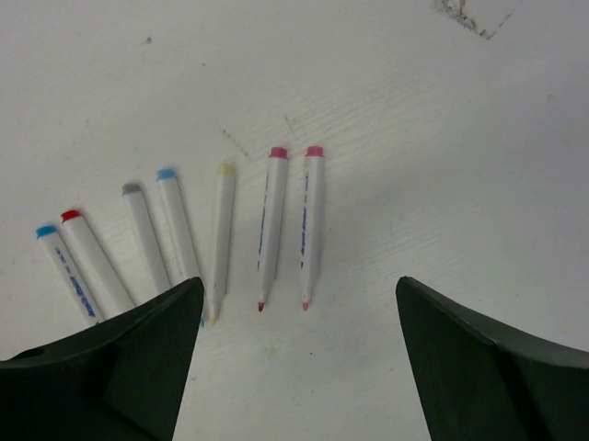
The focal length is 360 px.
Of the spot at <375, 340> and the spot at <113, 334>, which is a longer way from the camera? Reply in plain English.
The spot at <375, 340> is the more distant one.
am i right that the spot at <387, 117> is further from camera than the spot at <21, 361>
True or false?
True.
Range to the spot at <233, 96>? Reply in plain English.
I'd say 24.3 cm.
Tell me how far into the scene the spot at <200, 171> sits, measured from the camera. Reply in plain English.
I'd estimate 24.9 cm.
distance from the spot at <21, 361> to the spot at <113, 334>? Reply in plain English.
I'd say 2.3 cm.
